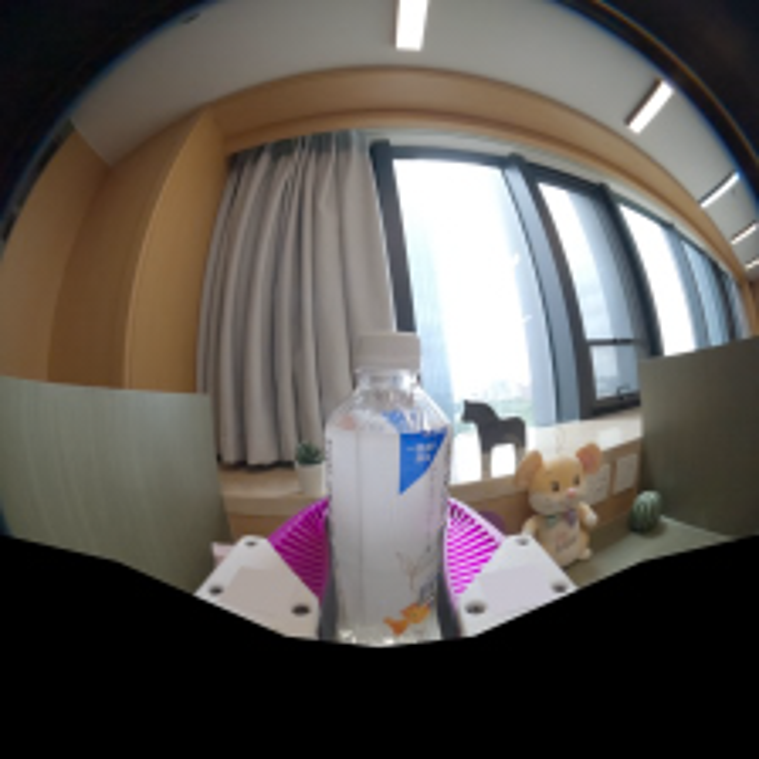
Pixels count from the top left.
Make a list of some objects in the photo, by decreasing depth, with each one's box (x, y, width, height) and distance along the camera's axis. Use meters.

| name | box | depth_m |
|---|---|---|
| gray curtain | [197, 132, 196, 332] | 0.859 |
| black horse figurine | [461, 400, 64, 78] | 0.581 |
| potted succulent plant | [295, 440, 30, 58] | 0.518 |
| plush mouse toy | [515, 444, 88, 122] | 0.413 |

